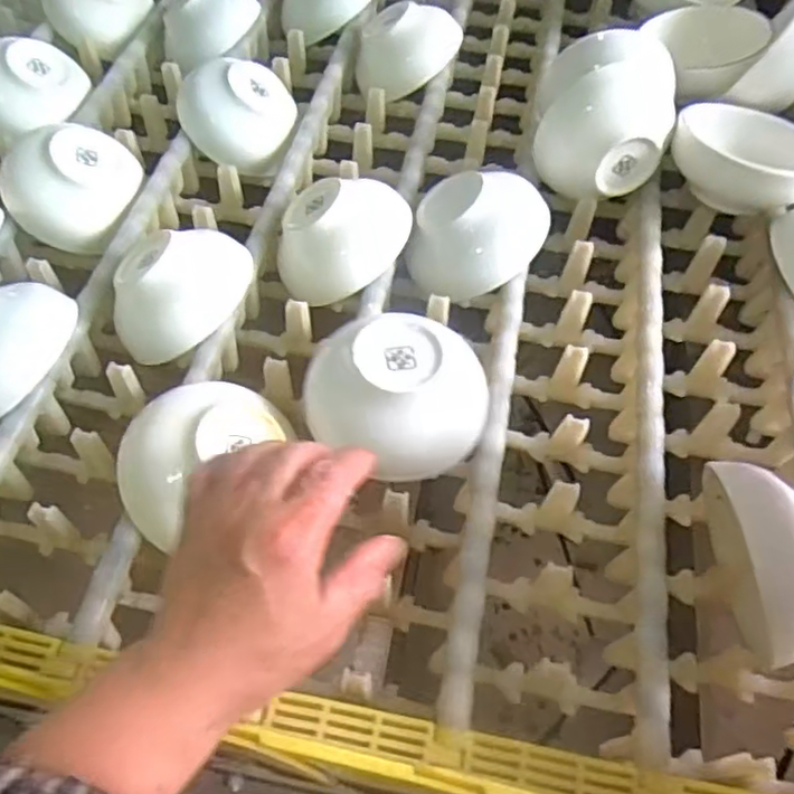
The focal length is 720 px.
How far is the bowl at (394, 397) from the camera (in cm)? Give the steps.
Edge pixels: (301, 396), (488, 396)
Real span ≈ 11.4 cm
Span in pixels = 488 - 301 = 187 px
Depth = focal length · real span / span in pixels = 720 · 11.4 / 187 = 43.9 cm
